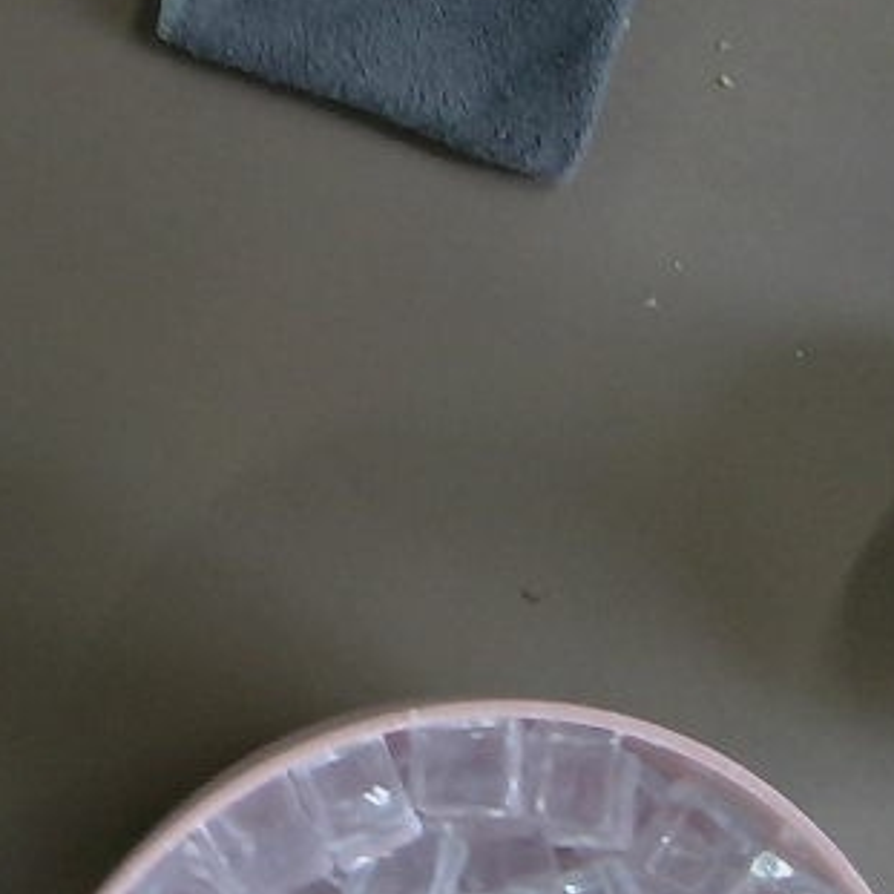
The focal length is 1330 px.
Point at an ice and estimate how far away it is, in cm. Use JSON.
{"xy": [355, 794], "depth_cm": 27.7}
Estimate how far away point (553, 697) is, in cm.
36.6
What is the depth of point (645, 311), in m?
0.38
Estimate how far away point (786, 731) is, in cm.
37.5
